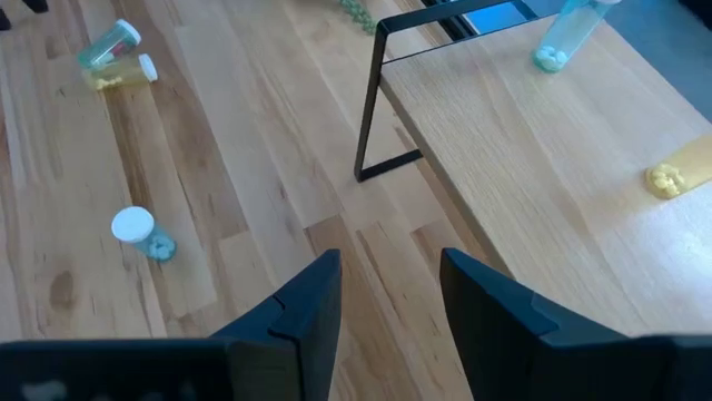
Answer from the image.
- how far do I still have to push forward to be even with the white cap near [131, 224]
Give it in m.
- 0.142 metres forward.
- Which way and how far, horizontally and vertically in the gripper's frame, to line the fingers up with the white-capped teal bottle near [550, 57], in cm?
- You'd move 11.7 centimetres to the right and 6.2 centimetres up.
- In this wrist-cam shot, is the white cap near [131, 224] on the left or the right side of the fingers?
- The answer is left.
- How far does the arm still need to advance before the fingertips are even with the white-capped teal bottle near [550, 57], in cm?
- Something like 17.0 centimetres.
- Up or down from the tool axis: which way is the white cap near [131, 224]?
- In the tool frame, pointing straight at the white cap near [131, 224] requires the gripper to move down.
